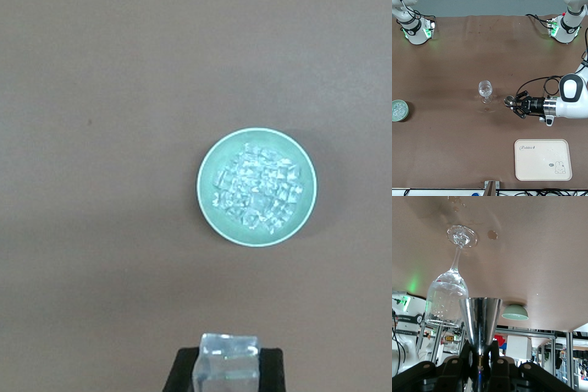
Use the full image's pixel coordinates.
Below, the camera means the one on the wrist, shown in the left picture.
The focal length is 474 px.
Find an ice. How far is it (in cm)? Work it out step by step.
Location: (258, 184)
Edge pixels: (223, 167), (294, 207)
Size in the image = √((294 - 223)² + (207 - 167)²) = 81 px
True size ≈ 9.5 cm
Depth = focal length × true size / size in the image = 474 × 9.5 / 81 = 55.6 cm
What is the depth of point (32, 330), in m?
0.61
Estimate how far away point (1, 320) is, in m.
0.60
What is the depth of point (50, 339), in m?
0.61
